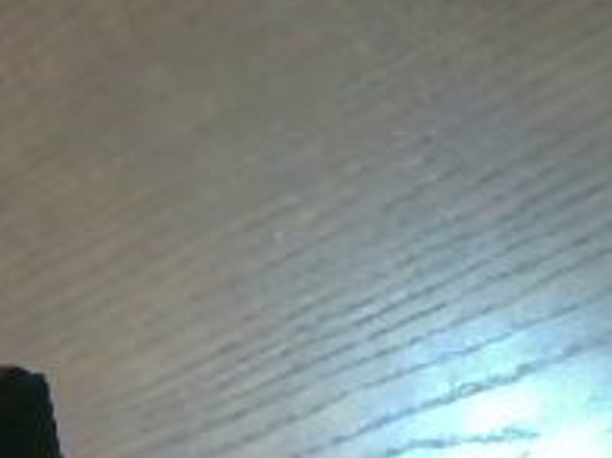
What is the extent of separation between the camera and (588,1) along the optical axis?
0.249m

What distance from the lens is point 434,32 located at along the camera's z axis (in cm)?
26.3

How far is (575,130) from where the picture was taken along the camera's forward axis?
25.9 cm

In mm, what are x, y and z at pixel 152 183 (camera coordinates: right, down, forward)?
(-40, -13, 297)

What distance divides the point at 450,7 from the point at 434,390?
106 mm

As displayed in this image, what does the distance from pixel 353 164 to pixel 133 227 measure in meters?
0.066

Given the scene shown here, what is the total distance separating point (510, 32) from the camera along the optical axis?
0.843 feet

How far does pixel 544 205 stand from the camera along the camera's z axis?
26.7 centimetres

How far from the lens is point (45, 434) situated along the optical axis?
10.8 cm

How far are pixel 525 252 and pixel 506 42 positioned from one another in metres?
0.057

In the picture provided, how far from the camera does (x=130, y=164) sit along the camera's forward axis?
0.297 metres

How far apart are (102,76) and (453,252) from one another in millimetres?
107

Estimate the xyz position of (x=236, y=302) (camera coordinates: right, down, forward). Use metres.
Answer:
(-0.017, 0.020, 0.299)

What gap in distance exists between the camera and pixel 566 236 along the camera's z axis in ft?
0.878

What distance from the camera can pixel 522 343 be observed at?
0.279 metres

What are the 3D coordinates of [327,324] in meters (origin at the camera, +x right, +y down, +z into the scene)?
(0.008, 0.026, 0.294)

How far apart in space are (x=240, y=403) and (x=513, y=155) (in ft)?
0.350
